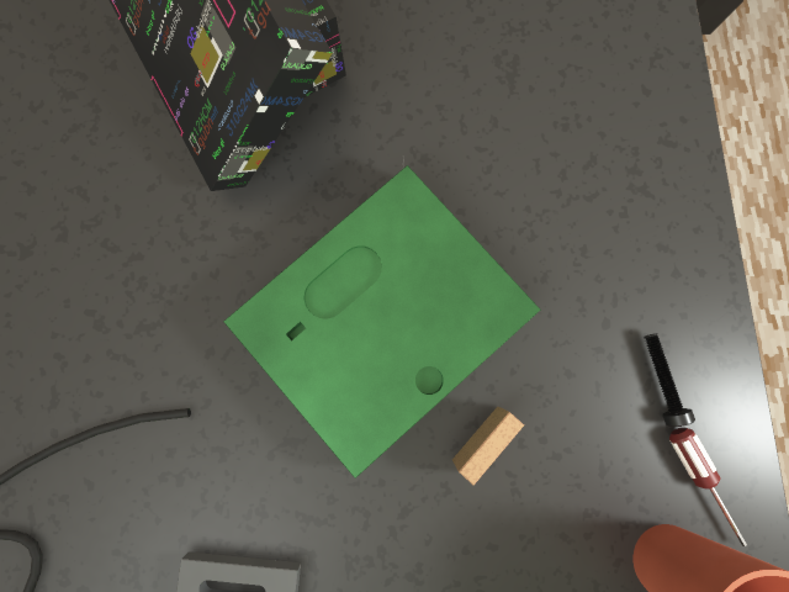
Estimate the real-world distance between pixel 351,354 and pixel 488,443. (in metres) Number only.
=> 0.106
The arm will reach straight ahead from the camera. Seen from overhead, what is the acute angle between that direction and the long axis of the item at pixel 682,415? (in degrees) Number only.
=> 16
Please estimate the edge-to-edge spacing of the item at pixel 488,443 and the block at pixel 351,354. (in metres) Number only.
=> 0.034
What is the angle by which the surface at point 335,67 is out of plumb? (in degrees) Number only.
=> 0
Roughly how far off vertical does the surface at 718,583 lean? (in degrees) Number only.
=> 6
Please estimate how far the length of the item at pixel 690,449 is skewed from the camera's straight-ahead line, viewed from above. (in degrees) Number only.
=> 27
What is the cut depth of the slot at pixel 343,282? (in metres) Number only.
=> 0.004
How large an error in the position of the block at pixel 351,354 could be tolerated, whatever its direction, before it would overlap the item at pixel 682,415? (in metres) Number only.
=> 0.082
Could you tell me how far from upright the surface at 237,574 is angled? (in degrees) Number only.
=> 90
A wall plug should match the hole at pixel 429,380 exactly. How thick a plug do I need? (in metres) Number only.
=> 0.019
